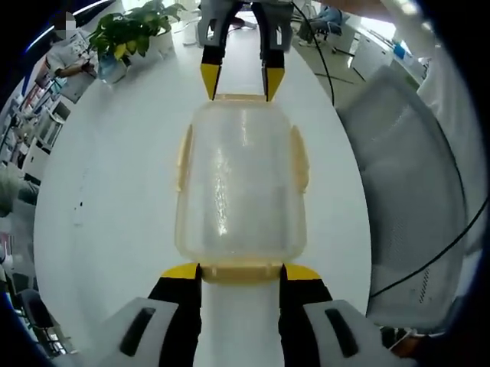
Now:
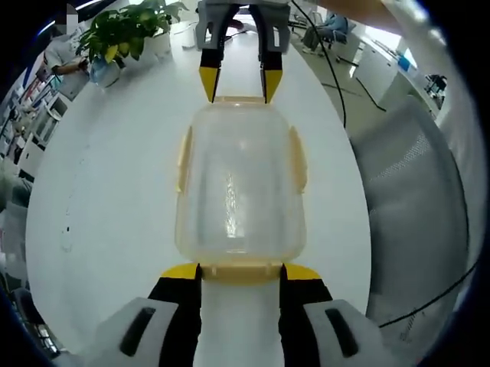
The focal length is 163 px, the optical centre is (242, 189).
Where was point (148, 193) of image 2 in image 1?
[162, 158]
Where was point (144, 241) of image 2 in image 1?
[156, 199]
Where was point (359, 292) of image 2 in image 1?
[359, 242]
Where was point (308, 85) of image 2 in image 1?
[297, 70]
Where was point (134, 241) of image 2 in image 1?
[147, 200]
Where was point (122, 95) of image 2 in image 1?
[130, 89]
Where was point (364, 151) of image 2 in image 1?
[349, 118]
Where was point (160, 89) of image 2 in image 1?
[166, 80]
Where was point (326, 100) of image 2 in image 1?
[313, 81]
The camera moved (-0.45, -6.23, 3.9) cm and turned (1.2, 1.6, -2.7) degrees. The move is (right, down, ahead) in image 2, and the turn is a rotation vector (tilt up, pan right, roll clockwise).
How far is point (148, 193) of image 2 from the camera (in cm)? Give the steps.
Same point in image 1: (162, 158)
Lens distortion: too large to triangulate
Depth by eye ≈ 22.1 cm
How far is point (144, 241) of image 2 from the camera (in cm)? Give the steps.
Same point in image 1: (156, 199)
Lens distortion: too large to triangulate
Depth by eye ≈ 19.5 cm
